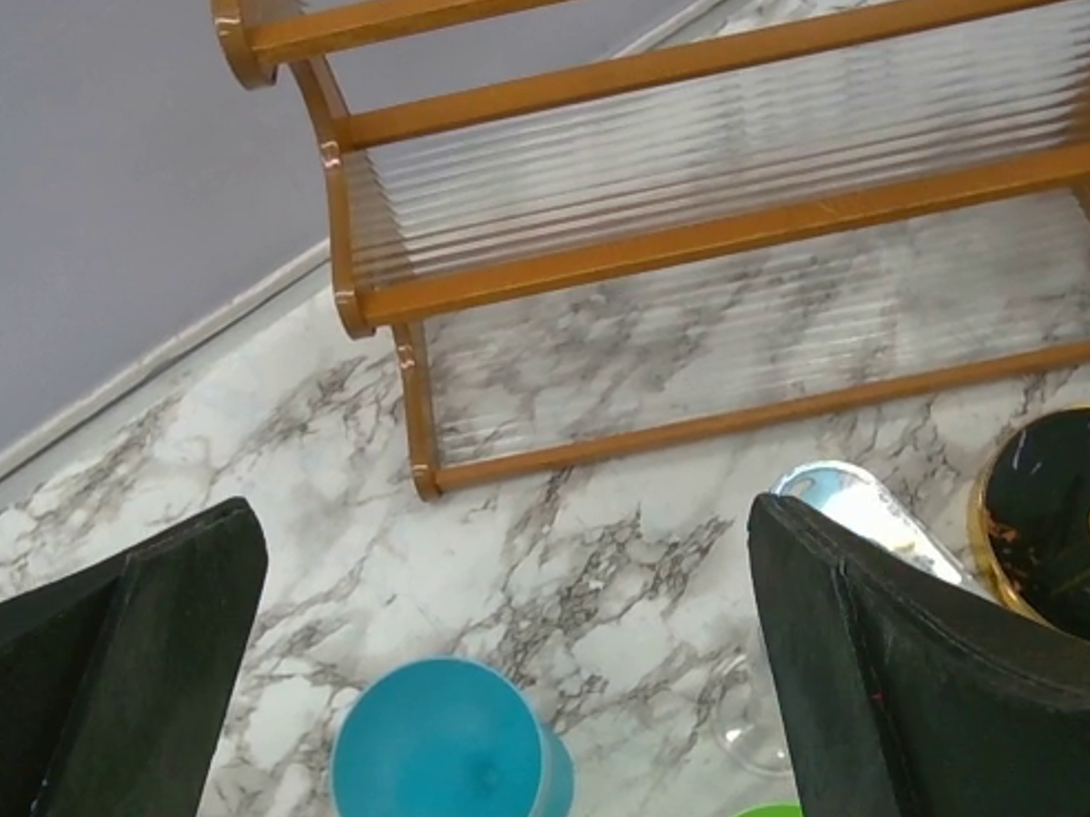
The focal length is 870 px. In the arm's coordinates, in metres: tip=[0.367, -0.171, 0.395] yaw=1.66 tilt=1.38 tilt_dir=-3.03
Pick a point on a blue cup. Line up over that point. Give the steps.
Blue cup: at (453, 782)
Spot straight below the gripper: (615, 771)
Gap right in the picture ≈ -0.070 m
Gap up in the picture ≈ -0.014 m
Picture right, in the arm's axes = (cos(yaw), sin(yaw)) = (cos(1.66), sin(1.66)) = (-0.089, 0.996)
Picture up, in the arm's axes = (-sin(yaw), cos(yaw)) = (-0.996, -0.089)
Move = gap right × picture right + gap up × picture up = -0.070 × (-0.089, 0.996) + (-0.014) × (-0.996, -0.089) = (0.020, -0.068) m
Goal = tip + move = (0.367, -0.171) + (0.020, -0.068) = (0.387, -0.239) m
Length of the move = √(0.020² + (-0.068)²) = 0.071 m
Lined up to begin with (within 0.02 m)? 0.071 ≥ 0.02, so no
